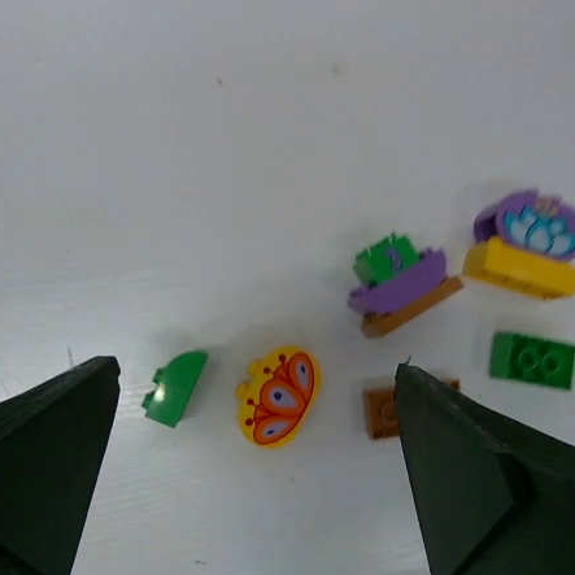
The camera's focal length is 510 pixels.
### Assuming x increases rightward, does the yellow lego at (495, 262) have a larger x-coordinate than the image's centre pixel?
Yes.

### If sunlight bounced off a mirror at the brown lego at (375, 325) and landed on the green brick at (535, 360), which way in the frame would the reflected light travel, right or left?
Right.

### Suppose the camera were aimed squarely at the brown lego at (375, 325). Which way, left or right, should it pan to center the green brick at (535, 360)?
Right.

